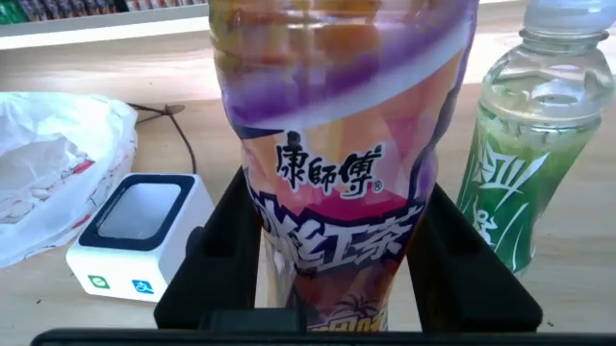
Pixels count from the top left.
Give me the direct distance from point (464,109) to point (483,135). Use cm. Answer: It comes to 34.6 centimetres.
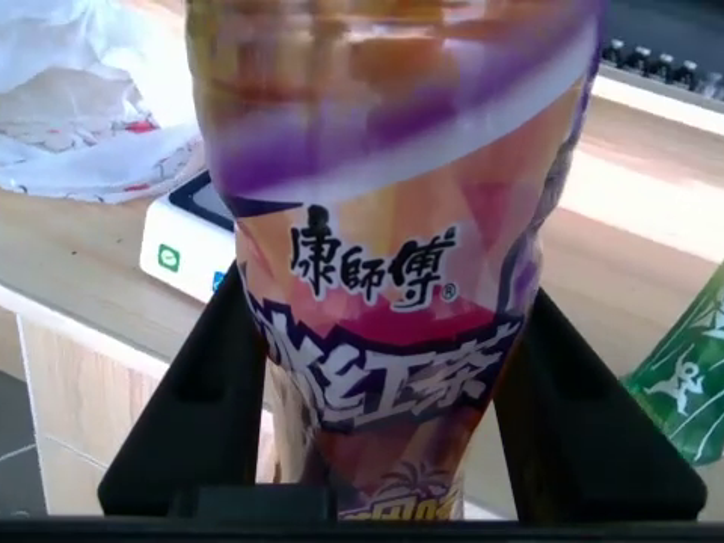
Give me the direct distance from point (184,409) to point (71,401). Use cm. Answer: It comes to 34.2 centimetres.
